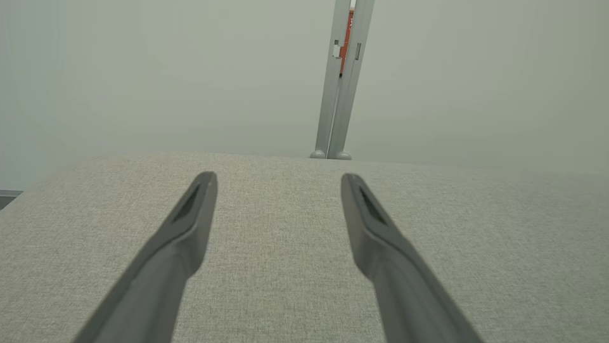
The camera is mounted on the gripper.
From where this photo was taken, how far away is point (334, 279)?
26.6 centimetres
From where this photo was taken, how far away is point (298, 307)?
23.8 centimetres
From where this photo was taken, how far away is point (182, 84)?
68.1 centimetres
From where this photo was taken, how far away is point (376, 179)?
43.2 centimetres
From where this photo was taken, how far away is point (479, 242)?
33.1 centimetres
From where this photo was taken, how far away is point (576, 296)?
28.4 centimetres
